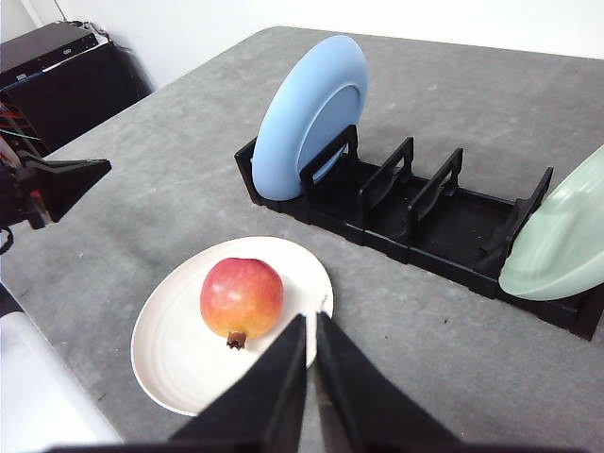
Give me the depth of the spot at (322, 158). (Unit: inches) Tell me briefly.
Roughly 19.5in from the viewpoint.

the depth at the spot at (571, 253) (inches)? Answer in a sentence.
The depth is 14.4in.

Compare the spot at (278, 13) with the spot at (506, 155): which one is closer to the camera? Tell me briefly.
Should be the spot at (506, 155).

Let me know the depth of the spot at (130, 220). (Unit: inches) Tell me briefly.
Somewhere near 23.7in.

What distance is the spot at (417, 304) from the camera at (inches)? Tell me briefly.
16.1in from the camera.

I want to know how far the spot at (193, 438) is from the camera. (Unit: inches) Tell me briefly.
Roughly 2.6in from the viewpoint.

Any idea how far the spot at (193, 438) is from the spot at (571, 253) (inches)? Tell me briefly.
Straight line: 15.2in.

